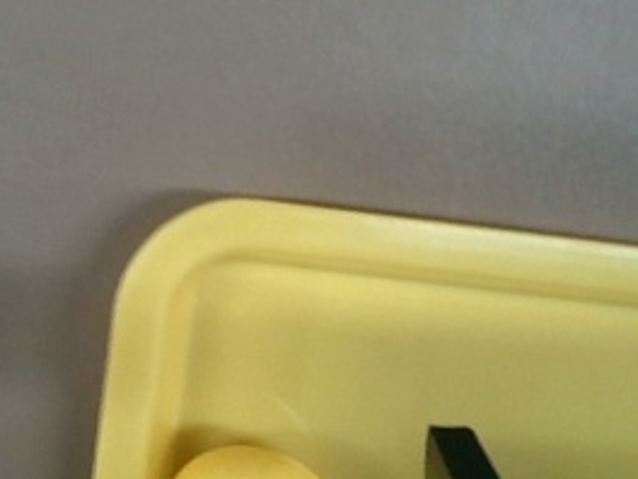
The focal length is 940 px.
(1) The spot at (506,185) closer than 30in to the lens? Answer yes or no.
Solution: Yes
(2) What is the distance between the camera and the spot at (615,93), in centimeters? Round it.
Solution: I'd estimate 31cm.
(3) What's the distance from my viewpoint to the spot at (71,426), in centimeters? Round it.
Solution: 30cm from the camera.
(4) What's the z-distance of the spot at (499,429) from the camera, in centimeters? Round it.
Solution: Depth: 32cm.
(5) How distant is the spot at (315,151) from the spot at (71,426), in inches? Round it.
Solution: About 5in apart.
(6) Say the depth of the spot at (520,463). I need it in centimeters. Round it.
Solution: Roughly 33cm.
